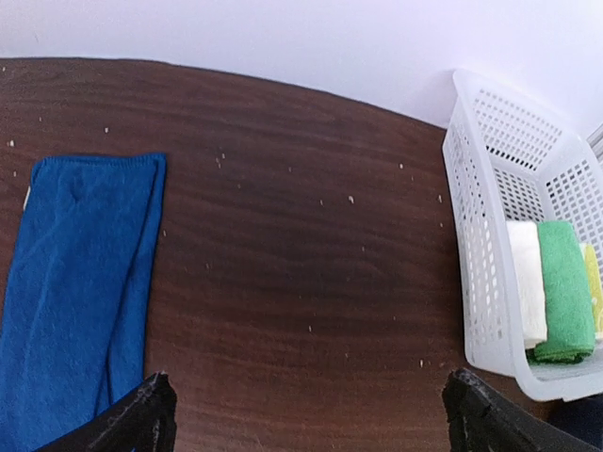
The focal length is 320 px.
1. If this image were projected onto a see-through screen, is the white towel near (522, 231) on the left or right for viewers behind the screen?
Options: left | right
left
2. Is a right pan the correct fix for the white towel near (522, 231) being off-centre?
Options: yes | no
yes
